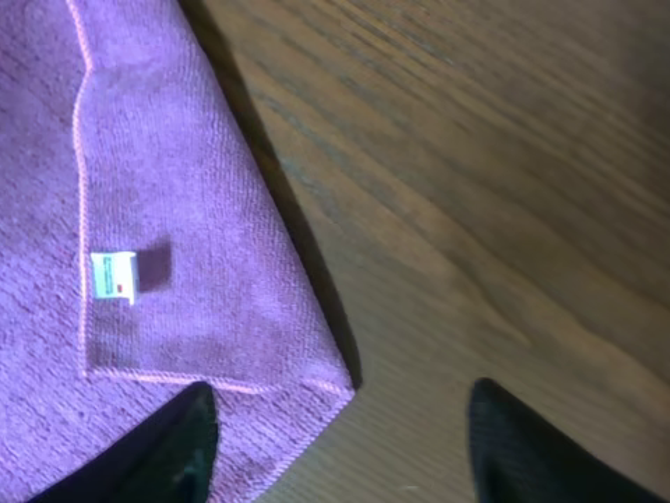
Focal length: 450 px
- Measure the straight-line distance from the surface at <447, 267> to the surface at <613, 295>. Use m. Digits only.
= 0.076
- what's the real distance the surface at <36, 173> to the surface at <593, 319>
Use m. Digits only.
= 0.269
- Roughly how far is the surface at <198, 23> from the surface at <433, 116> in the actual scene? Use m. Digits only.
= 0.117
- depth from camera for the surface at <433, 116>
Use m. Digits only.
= 0.204
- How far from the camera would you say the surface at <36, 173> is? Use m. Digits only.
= 0.216
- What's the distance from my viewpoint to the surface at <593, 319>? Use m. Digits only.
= 0.203
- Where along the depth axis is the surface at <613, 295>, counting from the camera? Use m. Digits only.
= 0.203
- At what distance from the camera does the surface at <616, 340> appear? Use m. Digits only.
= 0.203
